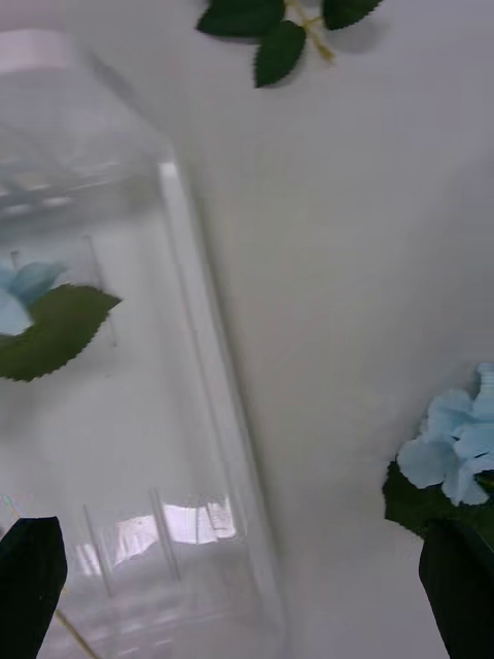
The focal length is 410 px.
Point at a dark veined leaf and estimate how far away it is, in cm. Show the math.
Position in the image: (282, 48)
Edges: (262, 85), (293, 23)
Size in pixels = sqrt((293 - 262)**2 + (85 - 23)**2) = 69 px
Real size ~ 4.4 cm
Distance = focal length * real size / size in pixels = 410 * 4.4 / 69 = 26.1 cm
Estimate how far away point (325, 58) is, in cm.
27.6
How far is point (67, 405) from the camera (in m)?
0.280
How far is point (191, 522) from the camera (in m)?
0.291
